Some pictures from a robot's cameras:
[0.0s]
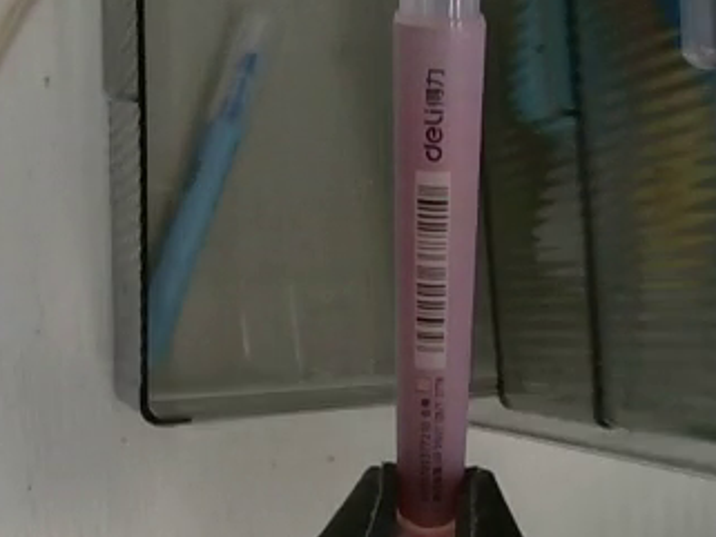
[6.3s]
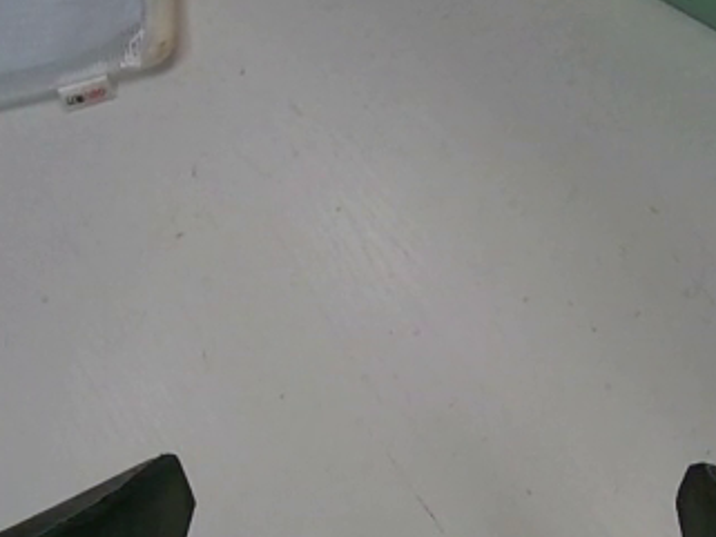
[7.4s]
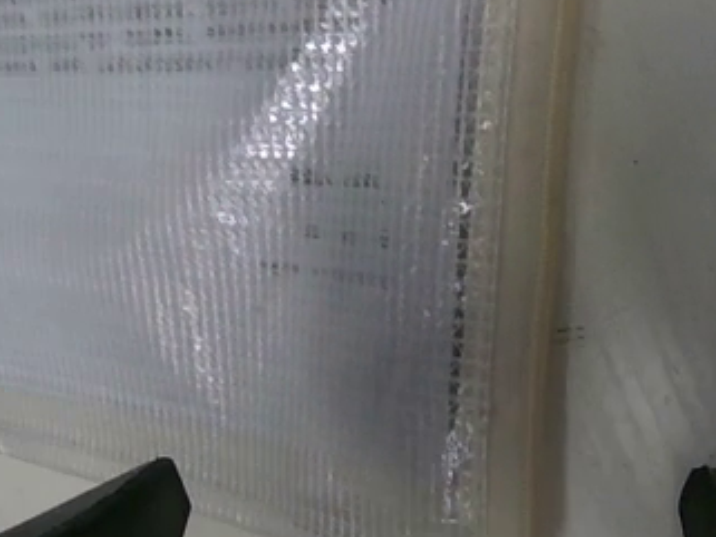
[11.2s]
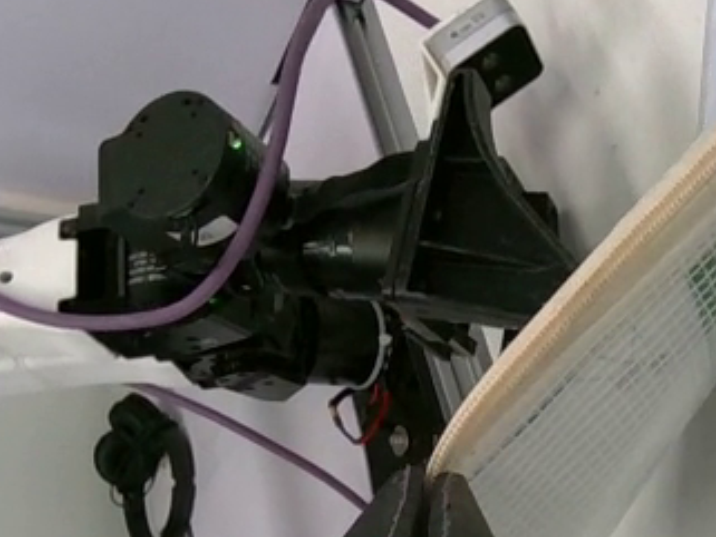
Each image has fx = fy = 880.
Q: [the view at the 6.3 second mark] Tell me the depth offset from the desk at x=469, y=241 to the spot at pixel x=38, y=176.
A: 80 millimeters
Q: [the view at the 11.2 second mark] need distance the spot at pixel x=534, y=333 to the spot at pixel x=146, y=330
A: 321 millimeters
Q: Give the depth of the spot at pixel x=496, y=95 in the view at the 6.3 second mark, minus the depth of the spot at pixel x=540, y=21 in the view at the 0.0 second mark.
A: 146 millimeters
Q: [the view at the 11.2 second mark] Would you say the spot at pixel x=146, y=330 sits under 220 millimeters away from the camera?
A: no
